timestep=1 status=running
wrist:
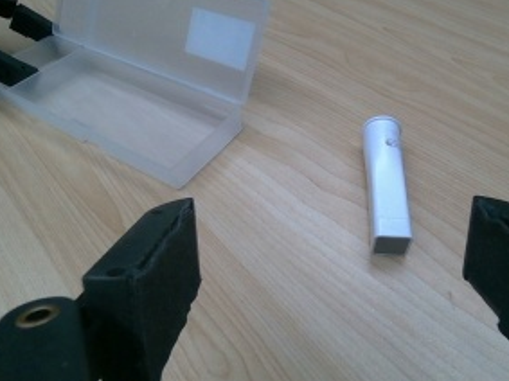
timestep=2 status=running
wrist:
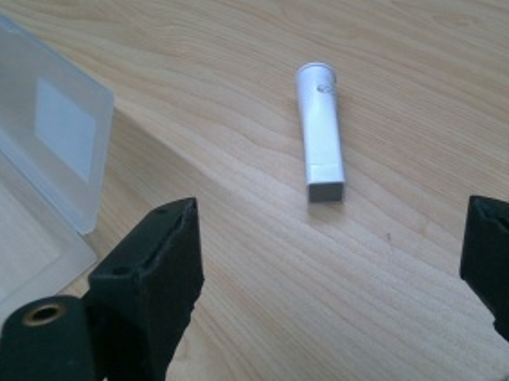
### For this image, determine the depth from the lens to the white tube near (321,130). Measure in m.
0.205 m.

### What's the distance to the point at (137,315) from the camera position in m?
0.068 m.

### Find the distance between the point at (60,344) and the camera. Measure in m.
0.060 m.

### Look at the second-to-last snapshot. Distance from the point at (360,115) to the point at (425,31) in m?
0.140 m.

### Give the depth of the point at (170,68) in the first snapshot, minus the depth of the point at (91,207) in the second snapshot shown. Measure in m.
0.125 m.

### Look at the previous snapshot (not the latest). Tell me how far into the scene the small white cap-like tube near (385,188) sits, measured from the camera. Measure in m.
0.208 m.

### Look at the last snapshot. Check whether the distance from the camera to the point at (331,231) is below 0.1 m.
No.

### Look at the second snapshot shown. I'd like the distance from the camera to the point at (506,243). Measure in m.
0.076 m.

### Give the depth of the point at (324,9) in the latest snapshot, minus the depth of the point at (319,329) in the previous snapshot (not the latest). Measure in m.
0.131 m.

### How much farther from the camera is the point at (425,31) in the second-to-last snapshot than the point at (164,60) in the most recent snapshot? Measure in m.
0.050 m.

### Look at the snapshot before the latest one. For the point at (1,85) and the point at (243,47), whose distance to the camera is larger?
The point at (1,85).

